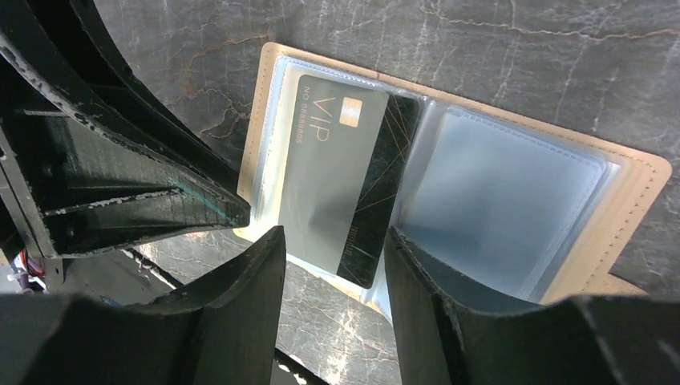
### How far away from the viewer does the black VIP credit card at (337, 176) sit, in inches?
6.1

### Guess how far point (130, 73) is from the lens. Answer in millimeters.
162

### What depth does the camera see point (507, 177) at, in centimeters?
12.4

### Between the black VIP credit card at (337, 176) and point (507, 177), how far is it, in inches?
2.7

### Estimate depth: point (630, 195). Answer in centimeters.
10.9

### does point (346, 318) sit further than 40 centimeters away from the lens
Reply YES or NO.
NO

